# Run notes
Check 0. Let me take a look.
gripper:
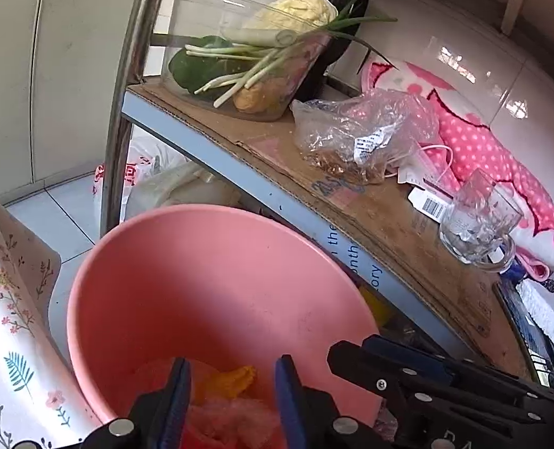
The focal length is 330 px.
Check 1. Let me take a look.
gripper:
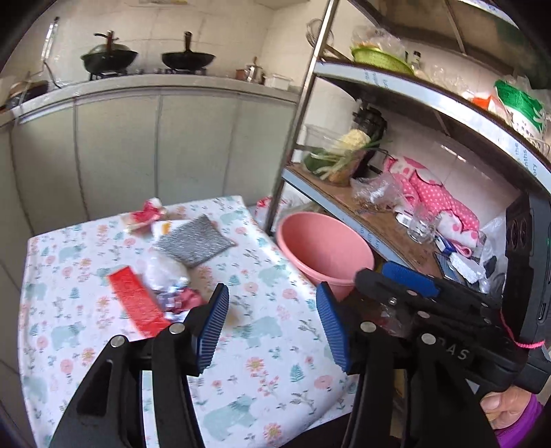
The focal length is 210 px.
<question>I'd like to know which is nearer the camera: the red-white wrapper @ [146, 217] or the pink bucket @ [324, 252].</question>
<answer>The red-white wrapper</answer>
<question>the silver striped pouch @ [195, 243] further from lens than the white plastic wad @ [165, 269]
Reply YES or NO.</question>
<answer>YES</answer>
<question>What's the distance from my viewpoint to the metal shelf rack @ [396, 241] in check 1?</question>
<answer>46.9 centimetres</answer>
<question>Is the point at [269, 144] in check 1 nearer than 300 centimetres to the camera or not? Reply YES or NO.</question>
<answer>YES</answer>
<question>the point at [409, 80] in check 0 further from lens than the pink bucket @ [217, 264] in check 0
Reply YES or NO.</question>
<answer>YES</answer>
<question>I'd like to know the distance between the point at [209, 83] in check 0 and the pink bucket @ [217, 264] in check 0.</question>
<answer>22.4 centimetres</answer>
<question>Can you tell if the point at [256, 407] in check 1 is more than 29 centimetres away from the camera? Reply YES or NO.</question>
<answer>NO</answer>
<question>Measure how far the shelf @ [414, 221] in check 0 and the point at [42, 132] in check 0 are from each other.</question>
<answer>93.2 centimetres</answer>
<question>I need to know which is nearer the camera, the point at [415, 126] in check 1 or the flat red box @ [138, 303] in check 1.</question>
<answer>The flat red box @ [138, 303] in check 1</answer>
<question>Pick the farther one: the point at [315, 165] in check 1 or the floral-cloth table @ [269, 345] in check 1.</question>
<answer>The point at [315, 165] in check 1</answer>
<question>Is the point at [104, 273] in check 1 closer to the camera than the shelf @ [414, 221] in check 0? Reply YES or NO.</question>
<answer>YES</answer>
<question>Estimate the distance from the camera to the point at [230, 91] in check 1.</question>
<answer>83.7 centimetres</answer>
